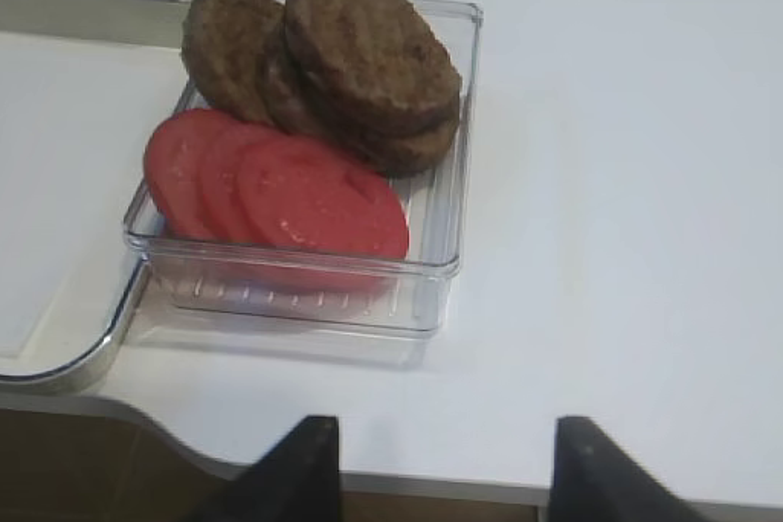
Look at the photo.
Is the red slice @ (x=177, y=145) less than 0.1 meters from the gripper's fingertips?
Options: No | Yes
No
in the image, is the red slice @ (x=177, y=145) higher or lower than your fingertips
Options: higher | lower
higher
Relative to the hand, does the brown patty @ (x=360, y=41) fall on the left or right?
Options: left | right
left
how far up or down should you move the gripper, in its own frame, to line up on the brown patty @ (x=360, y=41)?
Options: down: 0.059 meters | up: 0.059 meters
up: 0.059 meters
